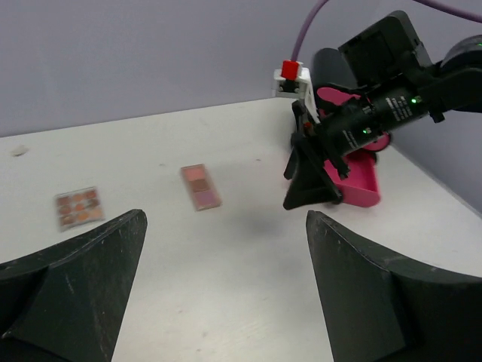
gripper opening for the palette at <205, 196> (millimeters)	51
the palette at <205, 196> distance from lens (millimeters)	548
